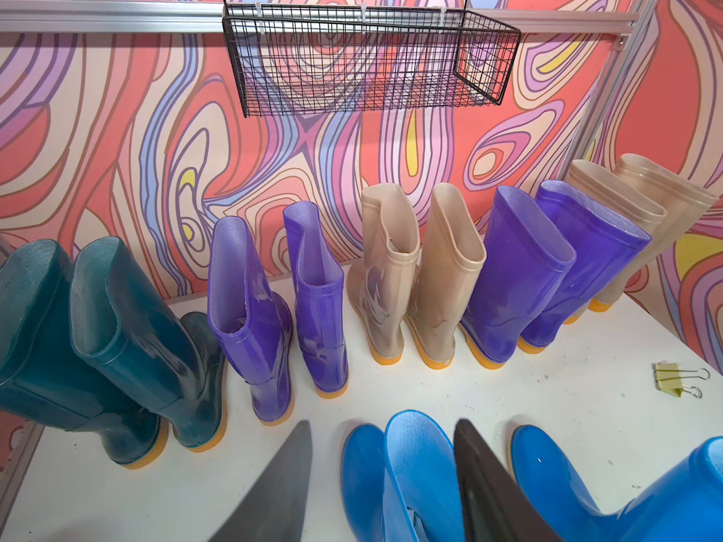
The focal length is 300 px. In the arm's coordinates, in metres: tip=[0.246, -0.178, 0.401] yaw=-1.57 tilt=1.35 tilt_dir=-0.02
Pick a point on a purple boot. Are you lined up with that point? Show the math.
Purple boot: at (250, 315)
Where the gripper would land if lowered straight down: below the image
Offset right in the image ≈ -0.116 m
Offset up in the image ≈ 0.152 m
Image right, in the arm's axes = (cos(yaw), sin(yaw)) = (cos(-1.57), sin(-1.57)) = (0.001, -1.000)
Image up, in the arm's axes = (-sin(yaw), cos(yaw)) = (1.000, 0.001)
Move = offset right × image right + offset up × image up = -0.116 × (0.001, -1.000) + 0.152 × (1.000, 0.001) = (0.152, 0.116) m
New position = tip + move = (0.246, -0.178) + (0.152, 0.116) = (0.398, -0.062) m
Length of the move = √(0.152² + 0.116²) = 0.191 m
Lined up (within 0.02 m)? 0.191 ≥ 0.02, so no
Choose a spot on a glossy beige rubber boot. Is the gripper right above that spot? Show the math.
Glossy beige rubber boot: at (379, 281)
Where the gripper would land if lowered straight down: below the image
Offset right in the image ≈ 0.009 m
Offset up in the image ≈ 0.268 m
Image right, in the arm's axes = (cos(yaw), sin(yaw)) = (cos(-1.57), sin(-1.57)) = (0.001, -1.000)
Image up, in the arm's axes = (-sin(yaw), cos(yaw)) = (1.000, 0.001)
Move = offset right × image right + offset up × image up = 0.009 × (0.001, -1.000) + 0.268 × (1.000, 0.001) = (0.268, -0.009) m
New position = tip + move = (0.246, -0.178) + (0.268, -0.009) = (0.514, -0.187) m
Length of the move = √(0.268² + (-0.009)²) = 0.268 m
Lined up (within 0.02 m)? 0.268 ≥ 0.02, so no
